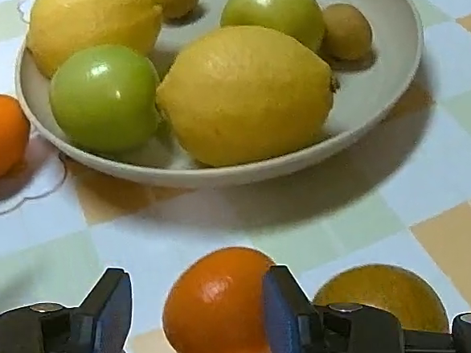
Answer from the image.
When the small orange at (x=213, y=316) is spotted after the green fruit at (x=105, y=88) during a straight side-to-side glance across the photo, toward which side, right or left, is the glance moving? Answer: right
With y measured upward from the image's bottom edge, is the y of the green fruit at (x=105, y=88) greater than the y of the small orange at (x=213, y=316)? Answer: yes
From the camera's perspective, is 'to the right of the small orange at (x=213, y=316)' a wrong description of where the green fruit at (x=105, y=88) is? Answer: yes
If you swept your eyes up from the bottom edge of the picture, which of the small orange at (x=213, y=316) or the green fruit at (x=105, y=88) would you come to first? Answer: the small orange
